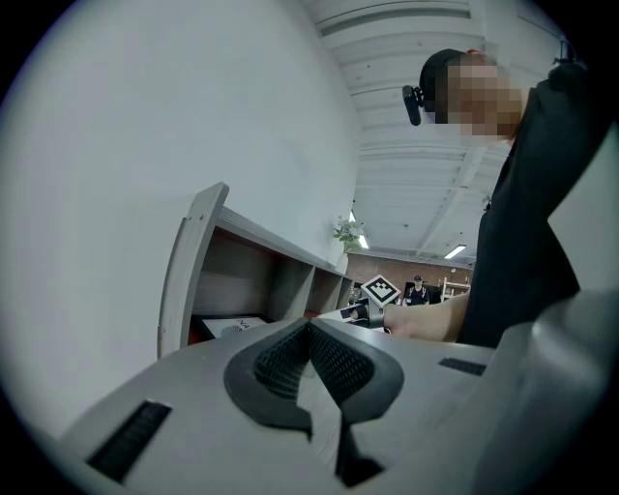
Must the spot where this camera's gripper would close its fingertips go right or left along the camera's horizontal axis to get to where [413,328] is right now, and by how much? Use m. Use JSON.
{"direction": "right", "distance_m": 0.200}

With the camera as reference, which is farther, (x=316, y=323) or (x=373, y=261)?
(x=373, y=261)

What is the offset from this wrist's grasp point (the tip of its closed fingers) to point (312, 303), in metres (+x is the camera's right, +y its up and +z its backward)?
(0.009, -0.237, -0.611)

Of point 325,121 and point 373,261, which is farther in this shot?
point 373,261

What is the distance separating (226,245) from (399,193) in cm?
304.2

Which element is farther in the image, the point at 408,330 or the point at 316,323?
the point at 408,330

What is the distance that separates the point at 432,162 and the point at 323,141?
76.21 inches

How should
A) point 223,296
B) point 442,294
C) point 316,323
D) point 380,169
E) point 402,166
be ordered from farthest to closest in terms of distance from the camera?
point 442,294 > point 380,169 > point 402,166 > point 223,296 > point 316,323

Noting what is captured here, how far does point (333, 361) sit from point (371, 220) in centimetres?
421.2

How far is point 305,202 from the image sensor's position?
58.4cm

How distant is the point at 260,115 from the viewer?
332 mm

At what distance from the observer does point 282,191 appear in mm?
465

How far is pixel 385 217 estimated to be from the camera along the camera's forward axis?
11.221 feet

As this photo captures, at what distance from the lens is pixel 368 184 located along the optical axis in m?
2.406

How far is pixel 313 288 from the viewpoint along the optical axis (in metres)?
0.730

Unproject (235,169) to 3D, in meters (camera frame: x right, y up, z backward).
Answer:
(-0.181, 0.189, -0.311)

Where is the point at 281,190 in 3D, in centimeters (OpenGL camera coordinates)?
(-9.2, 18.6, -46.2)

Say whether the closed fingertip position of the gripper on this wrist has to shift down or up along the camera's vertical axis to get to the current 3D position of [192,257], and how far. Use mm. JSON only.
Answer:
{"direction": "up", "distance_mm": 40}

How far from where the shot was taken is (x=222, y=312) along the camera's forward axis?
1.058 feet

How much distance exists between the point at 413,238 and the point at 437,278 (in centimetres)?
252.0

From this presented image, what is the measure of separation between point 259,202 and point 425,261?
6664 millimetres

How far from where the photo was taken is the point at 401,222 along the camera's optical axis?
344.2 centimetres

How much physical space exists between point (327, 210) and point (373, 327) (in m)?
0.635

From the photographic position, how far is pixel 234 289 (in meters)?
0.351

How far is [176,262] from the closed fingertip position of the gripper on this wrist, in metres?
0.248

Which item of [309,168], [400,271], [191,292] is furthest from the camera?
[400,271]

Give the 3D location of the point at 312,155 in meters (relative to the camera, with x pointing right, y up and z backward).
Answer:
(0.015, 0.413, -0.592)
